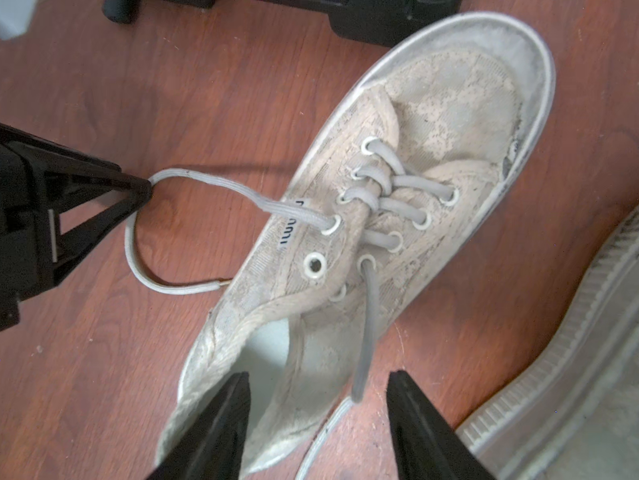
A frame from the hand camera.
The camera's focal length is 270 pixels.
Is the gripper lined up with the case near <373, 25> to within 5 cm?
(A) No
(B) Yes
(A) No
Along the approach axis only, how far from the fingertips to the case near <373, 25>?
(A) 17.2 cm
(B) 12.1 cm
(B) 12.1 cm
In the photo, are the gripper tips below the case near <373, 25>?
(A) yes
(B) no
(A) yes
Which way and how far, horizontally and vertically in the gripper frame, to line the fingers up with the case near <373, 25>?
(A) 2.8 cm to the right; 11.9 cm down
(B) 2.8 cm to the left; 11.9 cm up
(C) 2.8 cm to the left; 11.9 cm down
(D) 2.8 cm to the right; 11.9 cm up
(D) 2.8 cm to the right; 11.9 cm up
